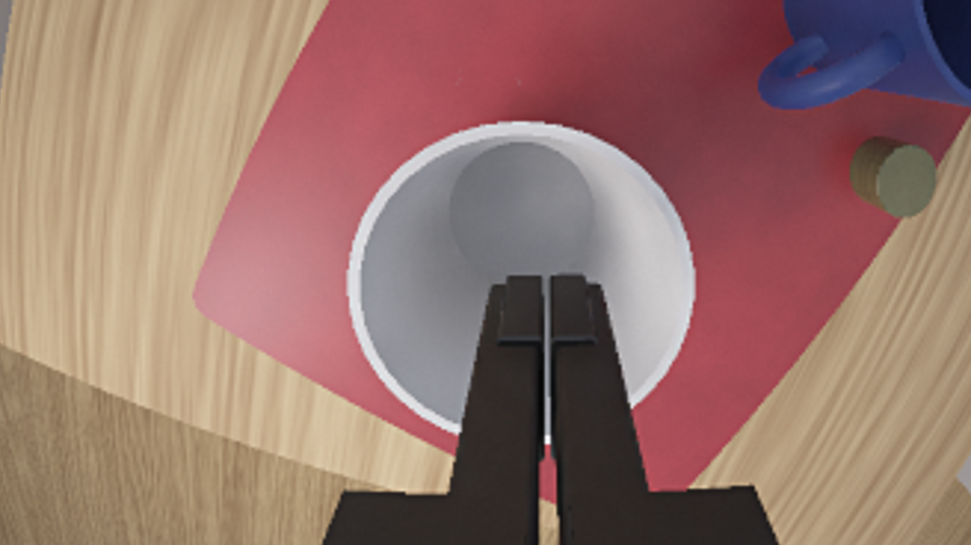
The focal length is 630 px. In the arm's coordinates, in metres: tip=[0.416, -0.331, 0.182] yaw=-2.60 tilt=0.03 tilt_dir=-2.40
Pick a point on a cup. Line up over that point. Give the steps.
Cup: pixel (513, 232)
Spot straight below the gripper: (535, 201)
Gap right in the picture ≈ -0.009 m
Gap up in the picture ≈ -0.012 m
Picture right, in the arm's axes = (cos(yaw), sin(yaw)) = (cos(-2.60), sin(-2.60)) = (-0.857, -0.516)
Picture up, in the arm's axes = (-sin(yaw), cos(yaw)) = (0.516, -0.857)
Move = gap right × picture right + gap up × picture up = -0.009 × (-0.857, -0.516) + (-0.012) × (0.516, -0.857) = (0.002, 0.015) m
New position = tip + move = (0.416, -0.331) + (0.002, 0.015) = (0.418, -0.316) m
Distance to move = √(0.002² + 0.015²) = 0.015 m
Lined up to begin with (within 0.02 m)? 0.015 < 0.02, so yes
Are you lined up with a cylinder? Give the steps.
Cylinder: pixel (892, 176)
Spot straight below the gripper: (535, 201)
Gap right in the picture ≈ 0.137 m
Gap up in the picture ≈ 0.016 m
Picture right, in the arm's axes = (cos(yaw), sin(yaw)) = (cos(-2.60), sin(-2.60)) = (-0.857, -0.516)
Picture up, in the arm's axes = (-sin(yaw), cos(yaw)) = (0.516, -0.857)
Move = gap right × picture right + gap up × picture up = 0.137 × (-0.857, -0.516) + 0.016 × (0.516, -0.857) = (-0.109, -0.084) m
New position = tip + move = (0.416, -0.331) + (-0.109, -0.084) = (0.307, -0.415) m
Distance to move = √((-0.109)² + (-0.084)²) = 0.138 m
Lined up (within 0.02 m)? 0.138 ≥ 0.02, so no
